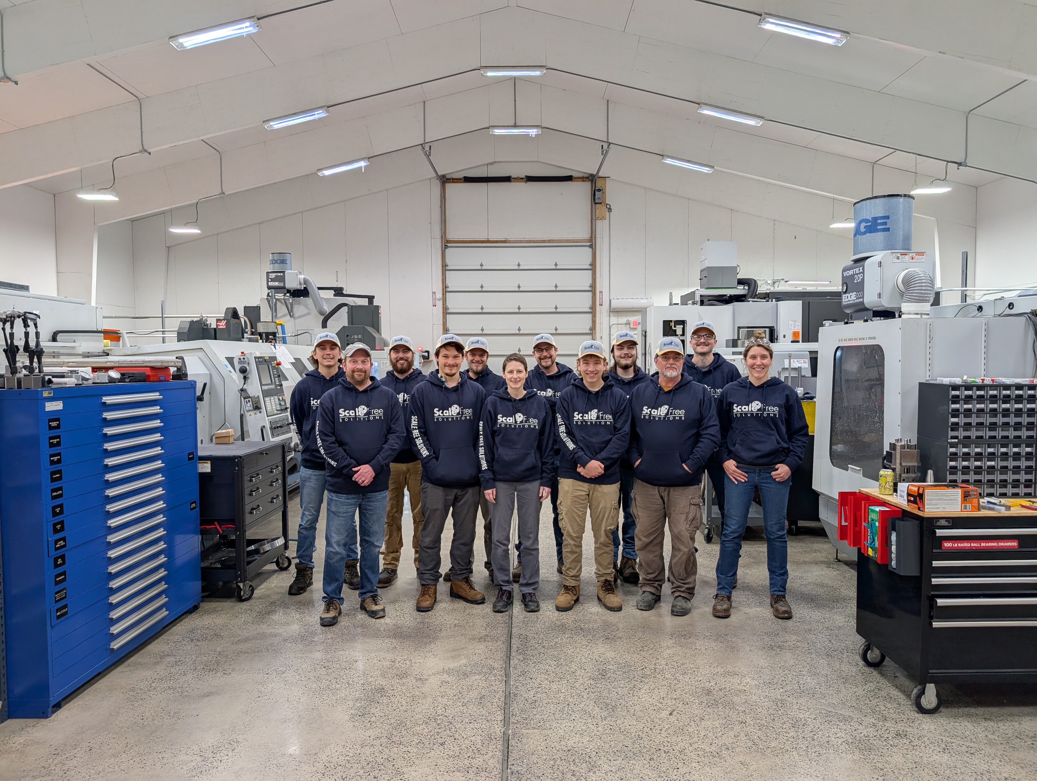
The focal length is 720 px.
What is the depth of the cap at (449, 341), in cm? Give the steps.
Edge pixels: (435, 347), (465, 347)
True size ≈ 19.7 cm
Size in pixels = 465 − 435 = 30 px
Depth = focal length × true size ÷ size in pixels = 720 × 19.7 ÷ 30 = 472.8 cm
